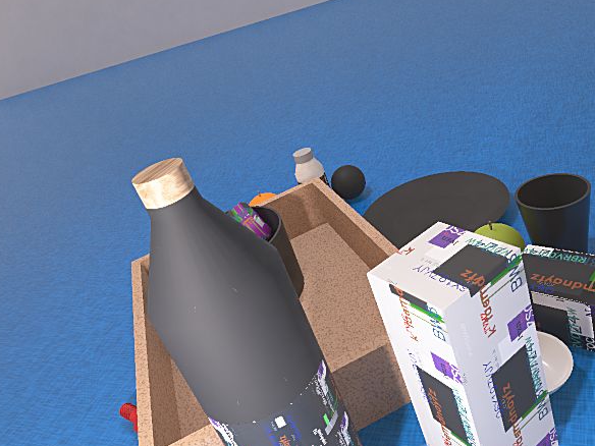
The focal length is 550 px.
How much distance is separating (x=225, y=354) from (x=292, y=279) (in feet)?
1.257

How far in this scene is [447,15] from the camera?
71.93 inches

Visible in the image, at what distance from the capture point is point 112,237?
3.690ft

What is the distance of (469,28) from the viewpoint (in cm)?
159.4

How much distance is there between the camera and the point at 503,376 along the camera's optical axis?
36.2cm

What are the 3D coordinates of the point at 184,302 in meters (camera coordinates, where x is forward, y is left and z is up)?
(0.308, 0.062, -0.044)

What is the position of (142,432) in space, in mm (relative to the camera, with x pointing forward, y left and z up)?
(489, 135, -182)

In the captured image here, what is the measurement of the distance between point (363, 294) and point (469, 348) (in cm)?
33.3

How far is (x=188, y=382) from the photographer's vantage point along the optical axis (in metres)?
0.344

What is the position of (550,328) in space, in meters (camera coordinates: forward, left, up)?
(0.502, -0.234, -0.097)

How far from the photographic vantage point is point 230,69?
2329 mm

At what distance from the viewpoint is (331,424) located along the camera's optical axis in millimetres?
371

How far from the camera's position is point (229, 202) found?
3.524ft

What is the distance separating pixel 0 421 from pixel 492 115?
35.58 inches

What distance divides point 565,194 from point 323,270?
31.4 cm

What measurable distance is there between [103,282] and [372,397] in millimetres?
615

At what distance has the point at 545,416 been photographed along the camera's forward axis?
40.2 centimetres
